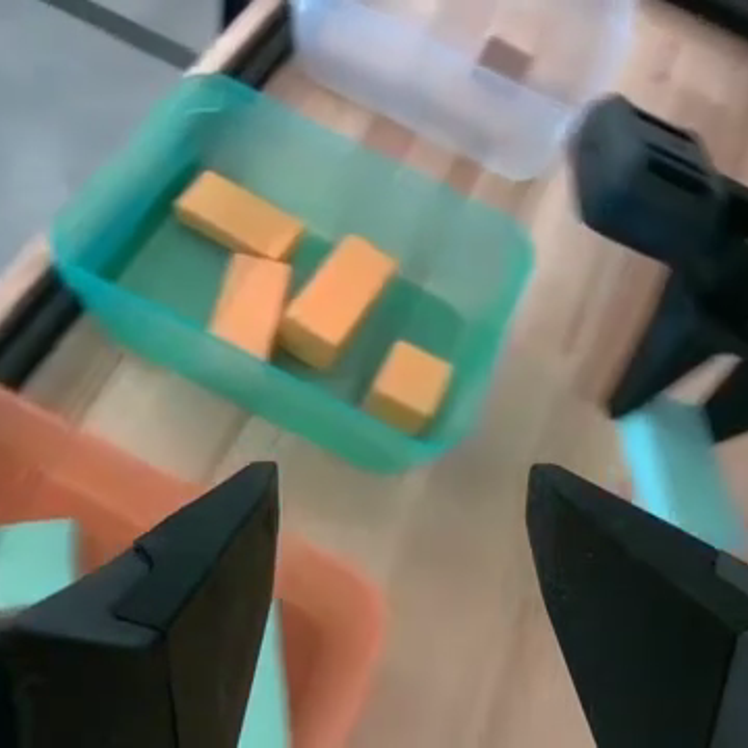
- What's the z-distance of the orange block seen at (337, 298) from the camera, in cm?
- I'd estimate 31.9 cm.
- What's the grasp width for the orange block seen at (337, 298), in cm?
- 3.2 cm
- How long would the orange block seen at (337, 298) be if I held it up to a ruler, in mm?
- 67 mm end to end.
